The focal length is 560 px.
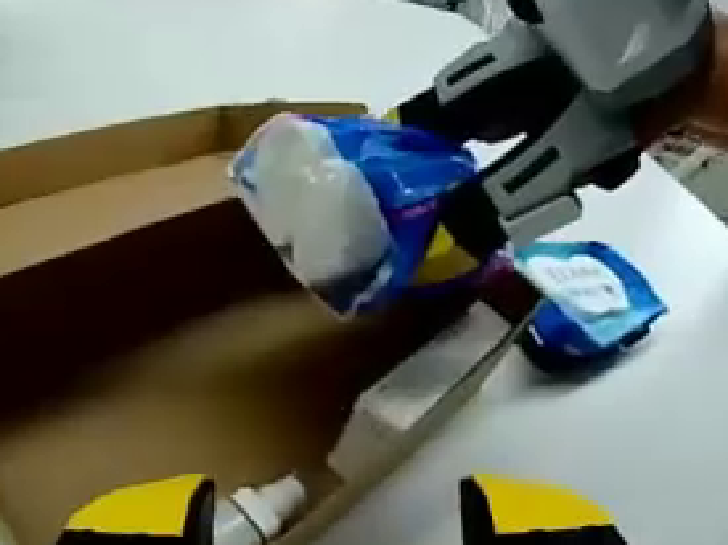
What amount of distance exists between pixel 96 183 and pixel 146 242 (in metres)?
0.14

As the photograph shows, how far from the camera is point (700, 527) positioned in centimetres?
32.2

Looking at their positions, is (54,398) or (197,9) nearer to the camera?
(54,398)

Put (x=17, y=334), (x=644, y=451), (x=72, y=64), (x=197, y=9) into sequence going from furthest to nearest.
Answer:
(x=197, y=9) → (x=72, y=64) → (x=644, y=451) → (x=17, y=334)

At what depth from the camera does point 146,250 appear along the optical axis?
264 mm

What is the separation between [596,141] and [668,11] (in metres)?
0.06

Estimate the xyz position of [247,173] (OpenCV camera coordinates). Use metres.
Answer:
(-0.050, -0.043, 0.235)

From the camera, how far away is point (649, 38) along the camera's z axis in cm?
16.1

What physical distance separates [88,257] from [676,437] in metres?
0.43

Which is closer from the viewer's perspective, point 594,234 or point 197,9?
point 594,234

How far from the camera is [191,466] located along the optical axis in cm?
26.0

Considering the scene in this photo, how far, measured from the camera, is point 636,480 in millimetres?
343

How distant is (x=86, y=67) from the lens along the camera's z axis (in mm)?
527

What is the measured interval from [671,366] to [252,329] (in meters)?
0.37

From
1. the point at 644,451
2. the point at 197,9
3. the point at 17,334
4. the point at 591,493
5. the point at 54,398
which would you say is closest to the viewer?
the point at 17,334

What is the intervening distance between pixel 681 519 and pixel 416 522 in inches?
8.15

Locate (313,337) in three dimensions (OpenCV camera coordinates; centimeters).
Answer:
(-3.2, 4.1, 35.3)

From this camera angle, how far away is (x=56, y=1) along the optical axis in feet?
2.13

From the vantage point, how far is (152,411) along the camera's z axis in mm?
276

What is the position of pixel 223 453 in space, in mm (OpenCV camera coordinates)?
(-72, 94, 273)

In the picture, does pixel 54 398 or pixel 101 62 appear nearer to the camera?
pixel 54 398

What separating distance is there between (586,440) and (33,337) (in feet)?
1.15

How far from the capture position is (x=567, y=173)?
0.21 metres
